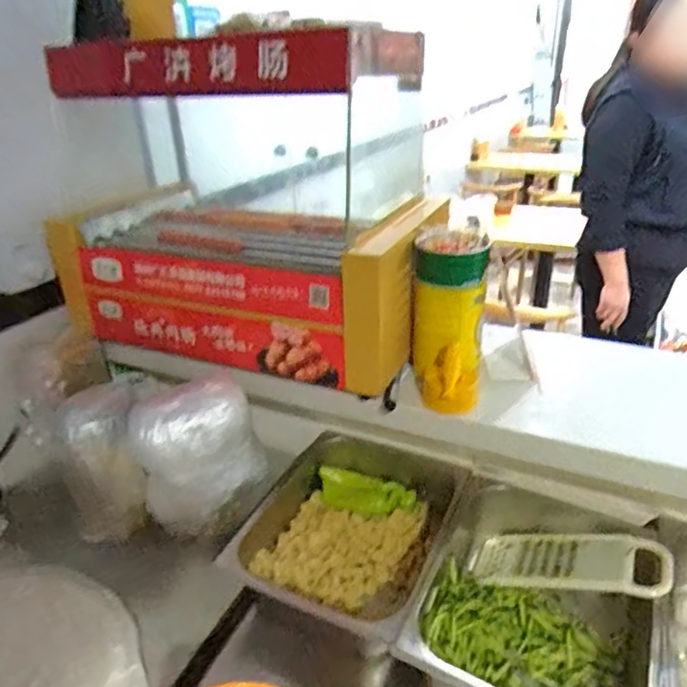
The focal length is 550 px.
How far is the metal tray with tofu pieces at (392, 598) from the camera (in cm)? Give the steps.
Edges: (223, 547), (402, 625)
True span ≈ 28.8 cm
Span in the image = √((402 - 223)² + (625 - 547)²) = 195 px
Depth = focal length · true span / span in the image = 550 · 28.8 / 195 = 81.2 cm
